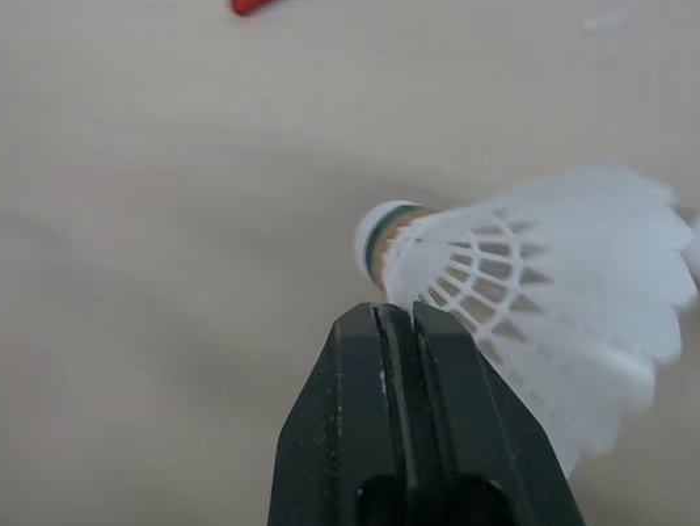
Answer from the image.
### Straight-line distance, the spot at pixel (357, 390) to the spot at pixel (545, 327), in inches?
around 3in

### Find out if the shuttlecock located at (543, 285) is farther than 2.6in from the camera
yes

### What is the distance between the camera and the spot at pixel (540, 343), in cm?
around 12cm

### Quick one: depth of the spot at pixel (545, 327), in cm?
around 12cm

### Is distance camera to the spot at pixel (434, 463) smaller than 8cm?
yes

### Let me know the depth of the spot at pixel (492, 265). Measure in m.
around 0.13m

